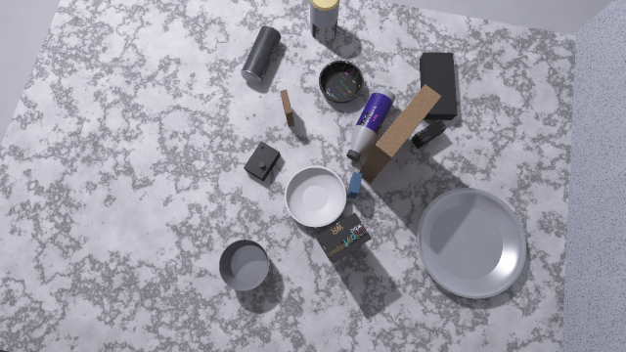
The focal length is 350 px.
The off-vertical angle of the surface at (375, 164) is 0°.
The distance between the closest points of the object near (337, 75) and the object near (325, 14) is 2.9 inches.
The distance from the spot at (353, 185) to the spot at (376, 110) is 7.2 inches.
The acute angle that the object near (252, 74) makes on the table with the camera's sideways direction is 70°.
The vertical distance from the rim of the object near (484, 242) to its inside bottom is 1.0 inches.
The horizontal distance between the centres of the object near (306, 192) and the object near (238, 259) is 8.0 inches.
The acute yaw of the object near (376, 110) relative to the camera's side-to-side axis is 63°.
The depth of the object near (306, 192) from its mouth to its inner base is 1.2 inches.
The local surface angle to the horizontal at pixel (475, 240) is 0°.
